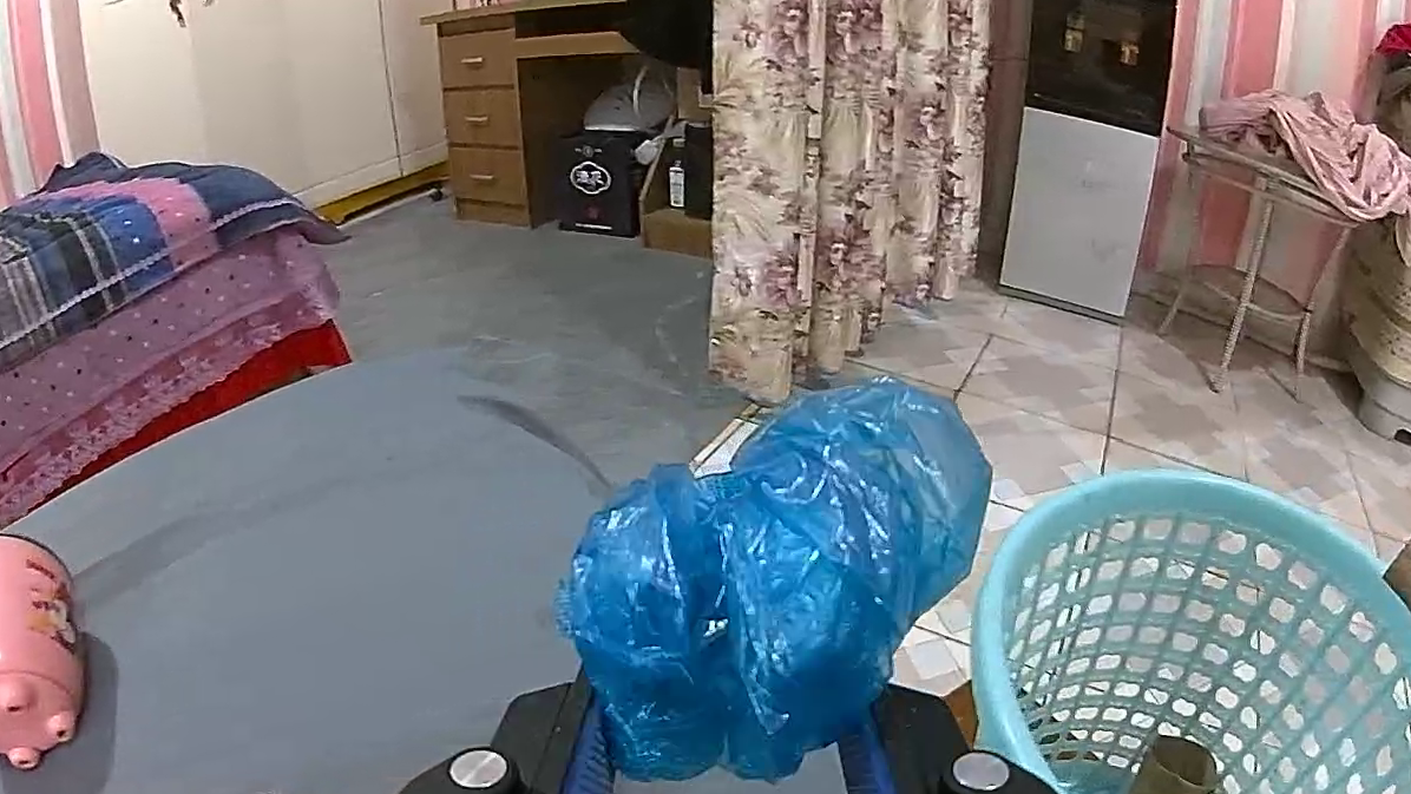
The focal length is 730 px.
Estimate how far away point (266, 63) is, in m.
1.939
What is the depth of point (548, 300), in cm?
175.0
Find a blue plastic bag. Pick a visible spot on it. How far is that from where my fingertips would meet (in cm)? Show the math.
Where the fingertips would meet: pixel (724, 646), depth ≈ 13.1 cm
Blue plastic bag: pixel (736, 612), depth ≈ 8.7 cm
Forward = object depth - fingertip depth = 8.7 - 13.1 = -4.4 cm
Right of the fingertips ≈ 0.2 cm
Down from the fingertips ≈ -1.6 cm
Straight-line distance = √(forward² + right² + down²) = √((-4.4)² + 0.2² + (-1.6)²) = 4.7 cm
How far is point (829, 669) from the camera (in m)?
0.084
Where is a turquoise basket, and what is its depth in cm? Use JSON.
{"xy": [1201, 608], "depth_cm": 34.5}
